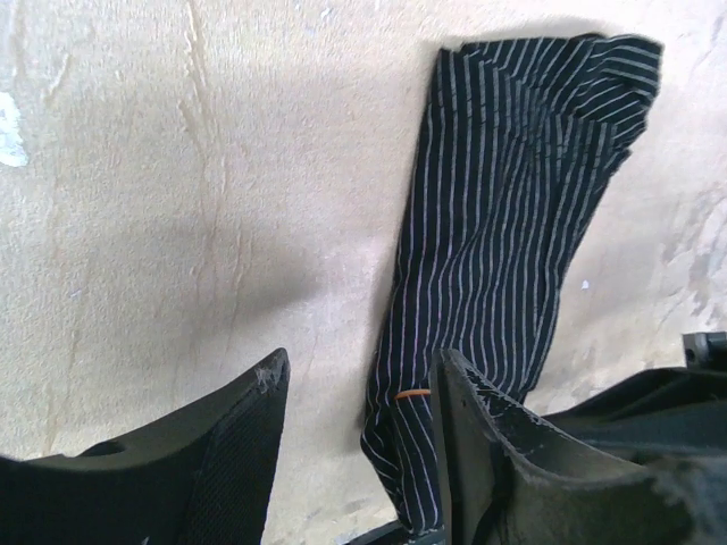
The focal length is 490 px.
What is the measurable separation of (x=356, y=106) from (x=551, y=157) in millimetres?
99

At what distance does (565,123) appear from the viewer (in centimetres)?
21.6

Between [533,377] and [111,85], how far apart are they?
21.3 cm

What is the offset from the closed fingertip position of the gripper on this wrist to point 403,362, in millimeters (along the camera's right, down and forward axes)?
(14, 10, 49)

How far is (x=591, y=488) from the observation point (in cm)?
4.2

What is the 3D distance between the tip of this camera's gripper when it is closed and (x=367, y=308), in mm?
45

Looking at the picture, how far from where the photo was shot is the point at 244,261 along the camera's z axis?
0.538 ft

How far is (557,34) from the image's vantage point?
204mm

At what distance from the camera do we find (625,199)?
255 mm

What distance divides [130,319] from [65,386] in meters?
0.03

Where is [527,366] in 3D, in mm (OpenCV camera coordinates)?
(81, 46, 234)

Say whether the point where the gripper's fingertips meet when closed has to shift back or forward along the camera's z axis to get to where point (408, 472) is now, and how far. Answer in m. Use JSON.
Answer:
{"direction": "forward", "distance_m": 0.032}

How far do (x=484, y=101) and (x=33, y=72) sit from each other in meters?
0.14

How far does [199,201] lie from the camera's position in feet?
0.50

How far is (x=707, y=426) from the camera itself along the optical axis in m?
0.16

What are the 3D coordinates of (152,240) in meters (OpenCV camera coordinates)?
(-0.062, -0.010, 0.149)

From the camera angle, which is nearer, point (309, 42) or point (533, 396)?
point (309, 42)

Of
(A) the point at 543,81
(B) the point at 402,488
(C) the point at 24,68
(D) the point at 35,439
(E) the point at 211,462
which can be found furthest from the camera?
(A) the point at 543,81

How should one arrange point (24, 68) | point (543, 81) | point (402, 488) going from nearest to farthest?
1. point (24, 68)
2. point (402, 488)
3. point (543, 81)

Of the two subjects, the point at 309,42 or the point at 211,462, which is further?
the point at 309,42

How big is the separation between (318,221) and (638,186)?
19.0cm

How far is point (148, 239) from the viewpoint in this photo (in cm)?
14.8

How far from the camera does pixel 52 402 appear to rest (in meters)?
0.15

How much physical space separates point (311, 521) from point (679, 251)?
26.8cm

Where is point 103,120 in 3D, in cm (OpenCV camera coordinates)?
(-7.0, -4.1, 13.6)

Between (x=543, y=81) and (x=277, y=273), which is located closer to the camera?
(x=277, y=273)

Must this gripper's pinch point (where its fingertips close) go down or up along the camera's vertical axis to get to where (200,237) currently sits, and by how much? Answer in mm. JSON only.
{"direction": "up", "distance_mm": 37}
